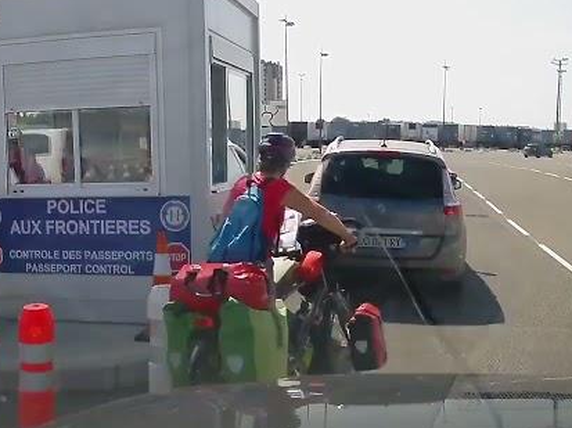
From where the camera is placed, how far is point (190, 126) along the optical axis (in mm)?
6816

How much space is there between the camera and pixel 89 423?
3.01m

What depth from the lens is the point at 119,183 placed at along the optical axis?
23.4 feet

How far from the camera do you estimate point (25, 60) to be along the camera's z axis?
282 inches

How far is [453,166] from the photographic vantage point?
46739 millimetres

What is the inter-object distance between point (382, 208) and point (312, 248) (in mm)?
3712

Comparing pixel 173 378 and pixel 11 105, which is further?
pixel 11 105

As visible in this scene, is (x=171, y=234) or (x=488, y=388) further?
(x=171, y=234)

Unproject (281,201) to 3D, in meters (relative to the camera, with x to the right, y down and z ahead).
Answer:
(-0.02, -0.07, 4.89)

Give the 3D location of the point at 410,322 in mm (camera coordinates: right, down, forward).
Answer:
(1171, 1016, 8213)

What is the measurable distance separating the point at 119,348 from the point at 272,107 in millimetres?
8160

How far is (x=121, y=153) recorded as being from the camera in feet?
23.5

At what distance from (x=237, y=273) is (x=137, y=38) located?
315 cm

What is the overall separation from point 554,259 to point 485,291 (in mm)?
3097

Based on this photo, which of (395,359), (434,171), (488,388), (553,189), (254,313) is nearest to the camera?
(488,388)

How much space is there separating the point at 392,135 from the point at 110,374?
63540 millimetres

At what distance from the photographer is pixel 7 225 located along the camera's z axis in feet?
24.2

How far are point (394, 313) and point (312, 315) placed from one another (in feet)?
10.9

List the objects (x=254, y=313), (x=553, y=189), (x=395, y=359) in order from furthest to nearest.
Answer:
(x=553, y=189)
(x=395, y=359)
(x=254, y=313)

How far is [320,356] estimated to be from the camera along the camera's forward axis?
541 centimetres

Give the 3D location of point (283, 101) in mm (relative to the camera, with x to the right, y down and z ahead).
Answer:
(-52, -2208, 17327)

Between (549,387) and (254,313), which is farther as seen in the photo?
(254,313)

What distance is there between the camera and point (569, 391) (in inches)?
137
